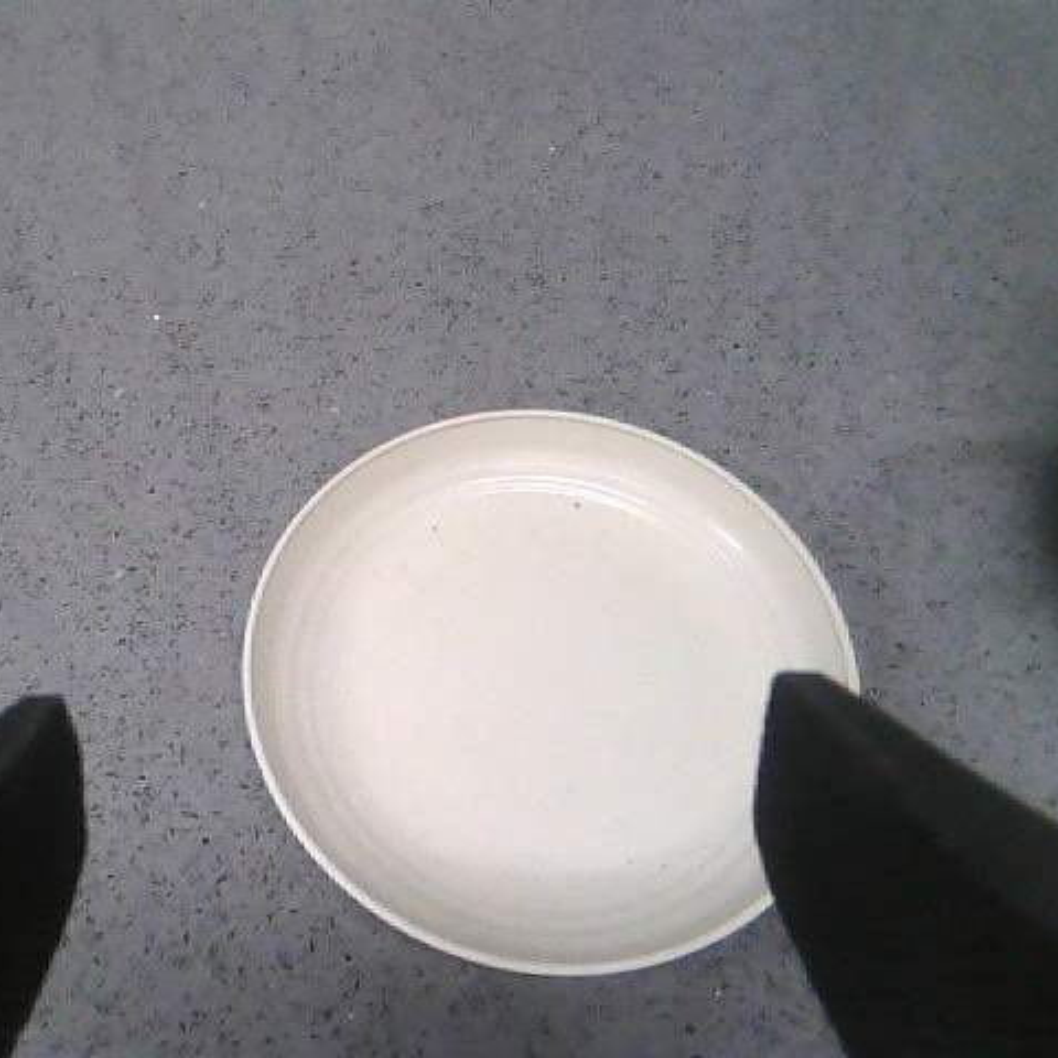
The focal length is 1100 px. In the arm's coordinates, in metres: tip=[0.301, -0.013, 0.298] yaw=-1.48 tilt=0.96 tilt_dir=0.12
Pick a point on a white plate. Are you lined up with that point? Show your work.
White plate: at (523, 627)
Going straight down, the gripper lands at: (420, 1036)
Offset right in the image ~ 0.036 m
Offset up in the image ~ 0.125 m
Image right, in the arm's axes = (cos(yaw), sin(yaw)) = (cos(-1.48), sin(-1.48)) = (0.091, -0.996)
Image up, in the arm's axes = (-sin(yaw), cos(yaw)) = (0.996, 0.091)
Move = offset right * image right + offset up * image up = 0.036 * (0.091, -0.996) + 0.125 * (0.996, 0.091) = (0.128, -0.024) m
Goal = tip + move = (0.301, -0.013) + (0.128, -0.024) = (0.429, -0.037) m
Length of the move = sqrt(0.128**2 + (-0.024)**2) = 0.130 m
Lined up (within 0.02 m)? 0.130 >= 0.02, so no
